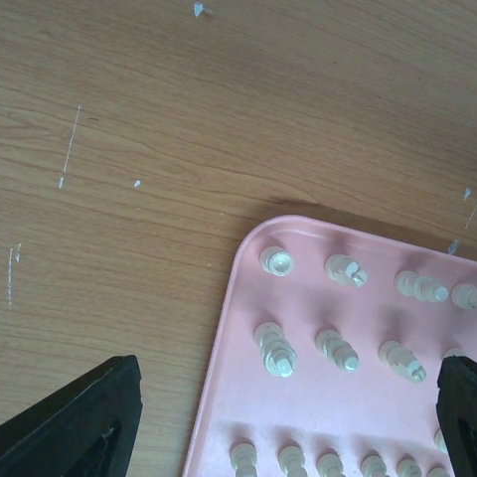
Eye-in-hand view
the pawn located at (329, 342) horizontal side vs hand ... right
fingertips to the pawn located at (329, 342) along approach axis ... 111mm
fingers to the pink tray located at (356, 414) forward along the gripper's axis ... 109mm
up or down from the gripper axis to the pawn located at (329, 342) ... down
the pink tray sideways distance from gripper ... right 43mm
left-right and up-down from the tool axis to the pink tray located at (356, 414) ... right 43mm, down 137mm
